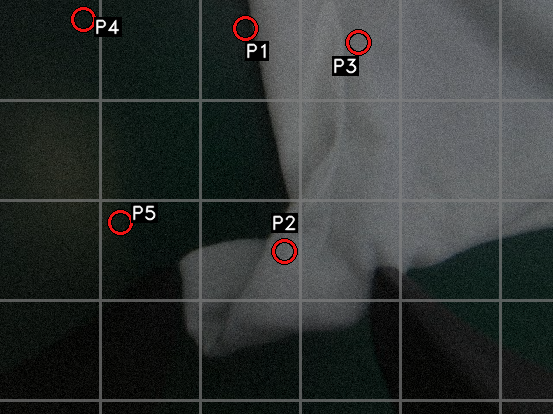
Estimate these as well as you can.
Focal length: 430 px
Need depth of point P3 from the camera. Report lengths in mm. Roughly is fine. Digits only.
129
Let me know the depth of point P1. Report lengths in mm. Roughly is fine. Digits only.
129
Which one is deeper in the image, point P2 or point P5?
point P5
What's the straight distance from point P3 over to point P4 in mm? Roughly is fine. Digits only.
81
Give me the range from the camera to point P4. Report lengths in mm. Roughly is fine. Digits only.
125
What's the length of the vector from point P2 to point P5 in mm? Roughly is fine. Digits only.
57
